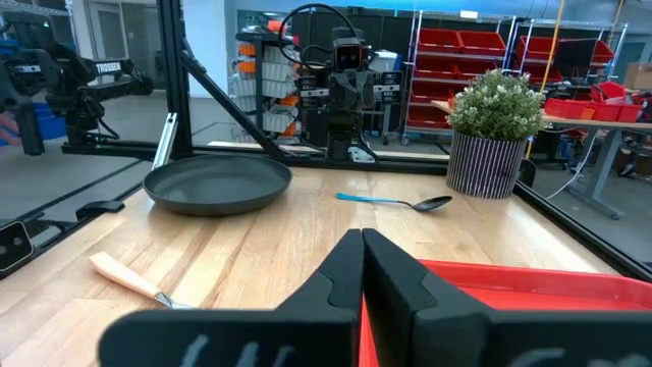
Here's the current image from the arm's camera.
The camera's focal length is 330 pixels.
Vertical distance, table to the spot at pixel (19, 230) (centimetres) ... 4
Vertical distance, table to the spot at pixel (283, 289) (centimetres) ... 0
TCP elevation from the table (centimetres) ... 18
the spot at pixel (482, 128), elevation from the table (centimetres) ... 12
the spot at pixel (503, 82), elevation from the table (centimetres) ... 20
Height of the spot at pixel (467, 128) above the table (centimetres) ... 12
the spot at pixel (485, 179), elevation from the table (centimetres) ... 3
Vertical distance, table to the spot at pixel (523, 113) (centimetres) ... 15
